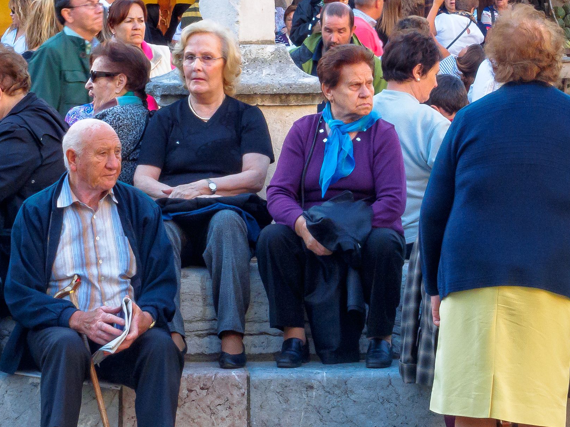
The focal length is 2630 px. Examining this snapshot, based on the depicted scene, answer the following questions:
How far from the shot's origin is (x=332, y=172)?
10.3 metres

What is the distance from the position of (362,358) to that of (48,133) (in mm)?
1511

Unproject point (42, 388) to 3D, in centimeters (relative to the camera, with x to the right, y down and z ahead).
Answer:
(-82, 59, 888)

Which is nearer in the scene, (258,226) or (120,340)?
(120,340)

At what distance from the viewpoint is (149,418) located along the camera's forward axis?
8.85m

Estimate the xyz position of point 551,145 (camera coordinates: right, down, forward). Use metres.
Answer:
(0.80, -0.20, 7.95)

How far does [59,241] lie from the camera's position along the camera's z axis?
925 cm

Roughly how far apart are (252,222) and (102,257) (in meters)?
1.39

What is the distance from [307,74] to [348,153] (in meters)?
1.65

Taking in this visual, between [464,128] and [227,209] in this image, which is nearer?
[464,128]

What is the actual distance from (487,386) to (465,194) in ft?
1.95

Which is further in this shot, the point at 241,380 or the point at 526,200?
the point at 241,380

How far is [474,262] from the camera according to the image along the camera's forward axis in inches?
315

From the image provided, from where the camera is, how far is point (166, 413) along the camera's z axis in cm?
883

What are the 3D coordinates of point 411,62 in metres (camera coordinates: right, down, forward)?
(0.52, -0.62, 10.81)

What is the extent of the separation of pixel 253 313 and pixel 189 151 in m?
0.83

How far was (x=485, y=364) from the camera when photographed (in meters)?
8.04

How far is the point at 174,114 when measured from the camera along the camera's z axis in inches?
429

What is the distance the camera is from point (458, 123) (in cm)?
821

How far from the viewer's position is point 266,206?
1074 cm

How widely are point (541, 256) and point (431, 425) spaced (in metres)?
1.95
